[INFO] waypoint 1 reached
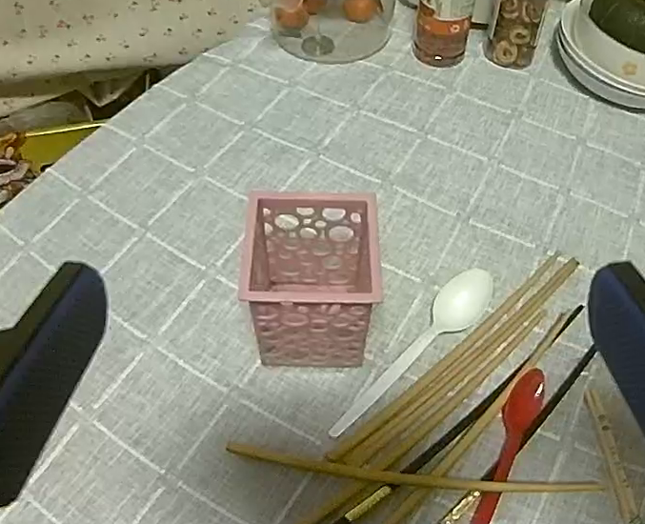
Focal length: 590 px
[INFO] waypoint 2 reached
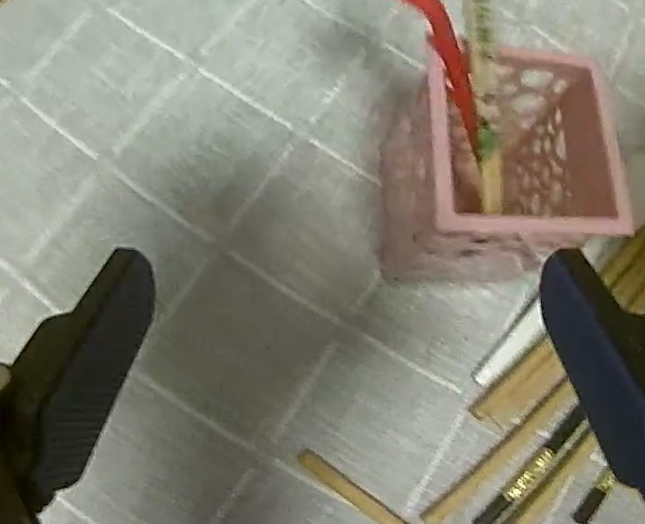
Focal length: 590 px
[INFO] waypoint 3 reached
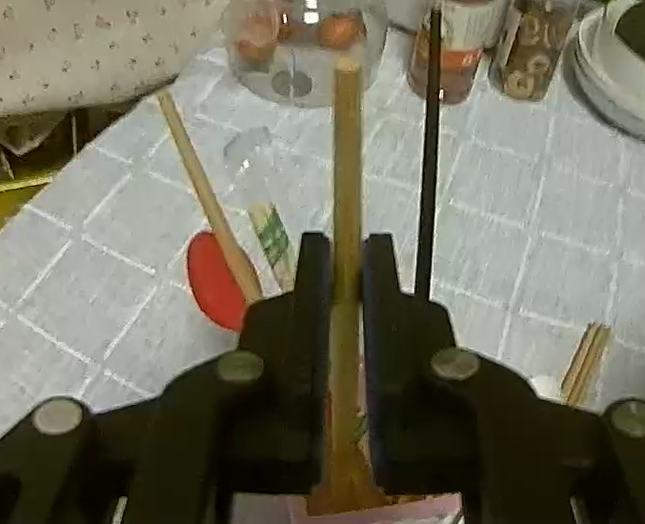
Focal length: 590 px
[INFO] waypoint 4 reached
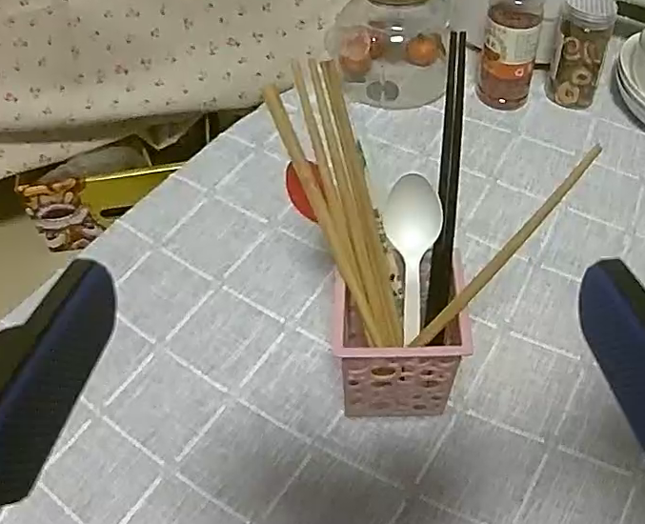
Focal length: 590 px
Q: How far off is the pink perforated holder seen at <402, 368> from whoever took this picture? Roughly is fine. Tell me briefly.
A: About 34 cm from the camera.
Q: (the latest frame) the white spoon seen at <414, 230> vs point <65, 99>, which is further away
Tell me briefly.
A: Point <65, 99>.
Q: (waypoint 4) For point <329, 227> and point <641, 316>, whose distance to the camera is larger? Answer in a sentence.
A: My answer is point <329, 227>.
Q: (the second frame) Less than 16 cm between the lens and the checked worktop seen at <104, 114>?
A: no
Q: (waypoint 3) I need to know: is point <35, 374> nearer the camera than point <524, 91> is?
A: yes
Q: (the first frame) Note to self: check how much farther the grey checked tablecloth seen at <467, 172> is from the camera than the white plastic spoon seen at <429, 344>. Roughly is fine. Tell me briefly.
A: Estimated 9 cm.
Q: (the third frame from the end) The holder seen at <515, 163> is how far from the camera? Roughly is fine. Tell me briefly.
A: Estimated at 28 cm.
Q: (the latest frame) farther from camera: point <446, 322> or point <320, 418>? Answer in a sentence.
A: Point <320, 418> is the farther one.
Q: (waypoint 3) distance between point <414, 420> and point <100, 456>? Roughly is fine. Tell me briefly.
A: About 4 cm, straight-line.
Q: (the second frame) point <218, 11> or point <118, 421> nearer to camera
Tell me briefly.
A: Point <118, 421>, by the look of it.
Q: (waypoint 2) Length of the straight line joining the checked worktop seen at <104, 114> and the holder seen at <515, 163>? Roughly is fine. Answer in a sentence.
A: I get 21 cm.
